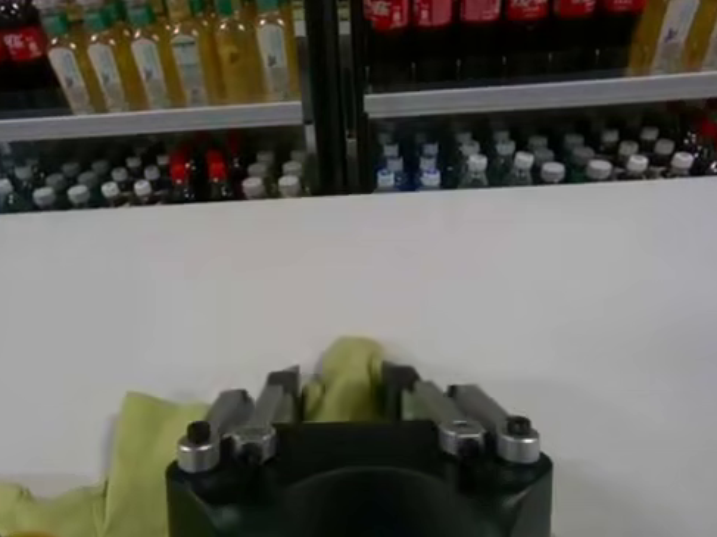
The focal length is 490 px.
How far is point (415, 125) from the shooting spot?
1026 millimetres

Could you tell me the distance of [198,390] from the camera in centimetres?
23.0

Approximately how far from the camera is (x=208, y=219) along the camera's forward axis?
35.9cm

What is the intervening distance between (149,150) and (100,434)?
0.99 meters

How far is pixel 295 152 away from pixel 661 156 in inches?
27.29

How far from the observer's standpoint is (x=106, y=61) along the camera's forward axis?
798mm

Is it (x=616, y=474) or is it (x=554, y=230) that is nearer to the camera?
(x=616, y=474)

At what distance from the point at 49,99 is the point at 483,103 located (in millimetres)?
756

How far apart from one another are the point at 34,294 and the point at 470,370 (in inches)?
10.52

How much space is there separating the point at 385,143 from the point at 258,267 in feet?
2.56

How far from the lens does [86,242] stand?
0.34 metres

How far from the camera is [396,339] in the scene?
25.3cm

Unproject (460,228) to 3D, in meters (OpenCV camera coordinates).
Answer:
(0.068, -0.027, 0.333)

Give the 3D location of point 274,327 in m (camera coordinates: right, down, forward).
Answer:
(-0.046, 0.032, 0.264)

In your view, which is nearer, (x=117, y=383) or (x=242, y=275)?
(x=117, y=383)

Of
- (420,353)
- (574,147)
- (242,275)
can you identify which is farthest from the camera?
(574,147)

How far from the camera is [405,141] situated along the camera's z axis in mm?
1037

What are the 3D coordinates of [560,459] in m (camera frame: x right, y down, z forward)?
(0.079, 0.076, 0.196)

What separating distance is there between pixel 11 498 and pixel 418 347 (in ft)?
0.62

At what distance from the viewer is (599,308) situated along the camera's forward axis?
0.27 metres

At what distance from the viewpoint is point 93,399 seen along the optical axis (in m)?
0.23

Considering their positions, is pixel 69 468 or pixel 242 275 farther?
pixel 242 275

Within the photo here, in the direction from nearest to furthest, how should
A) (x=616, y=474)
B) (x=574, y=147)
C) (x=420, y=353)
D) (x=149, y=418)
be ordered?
(x=616, y=474), (x=149, y=418), (x=420, y=353), (x=574, y=147)
